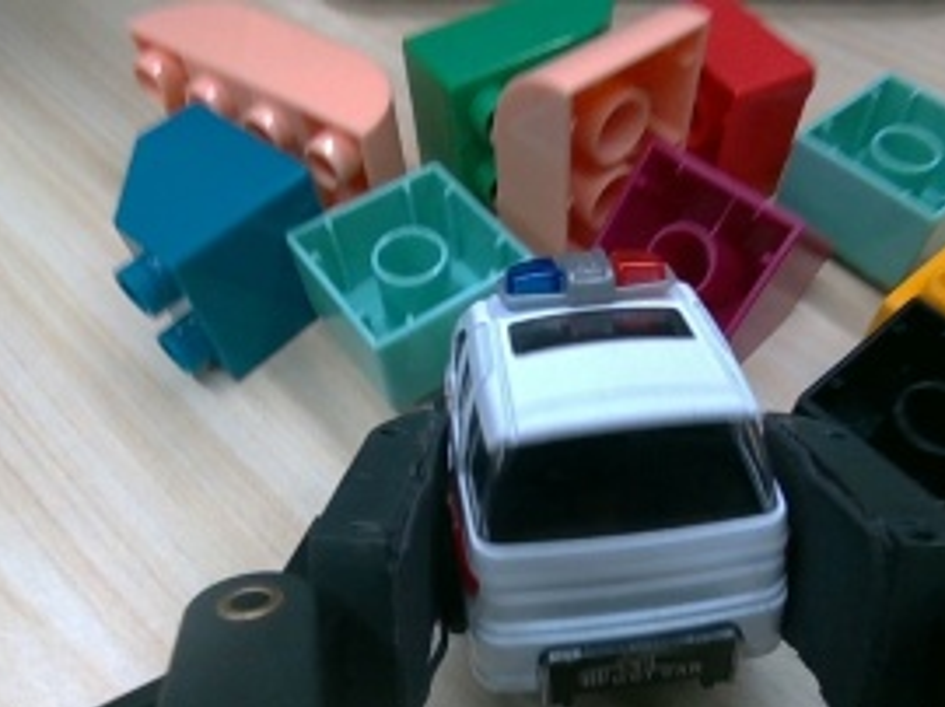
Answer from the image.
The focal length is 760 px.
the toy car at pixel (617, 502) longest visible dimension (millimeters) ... 48
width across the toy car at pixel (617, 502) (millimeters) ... 32
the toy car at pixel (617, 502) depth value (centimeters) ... 7
